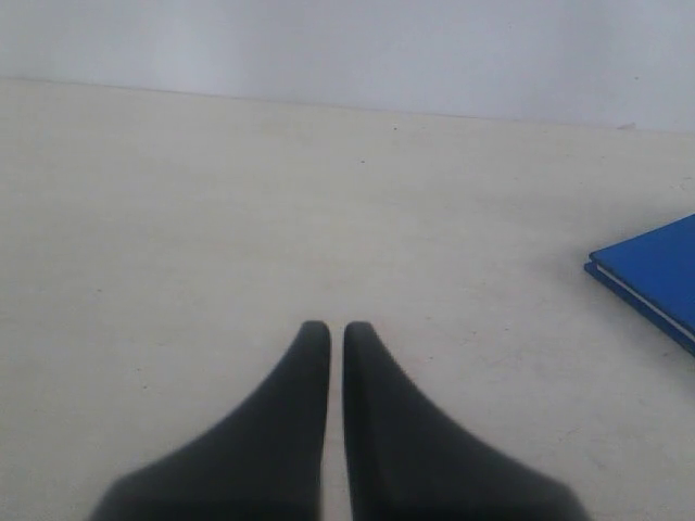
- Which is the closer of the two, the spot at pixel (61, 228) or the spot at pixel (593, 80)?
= spot at pixel (61, 228)
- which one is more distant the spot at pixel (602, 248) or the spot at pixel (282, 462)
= spot at pixel (602, 248)
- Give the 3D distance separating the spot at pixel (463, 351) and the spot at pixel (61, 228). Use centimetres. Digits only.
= 33.3
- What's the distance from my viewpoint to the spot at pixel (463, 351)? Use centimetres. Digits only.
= 36.0
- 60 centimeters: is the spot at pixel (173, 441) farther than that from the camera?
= No.
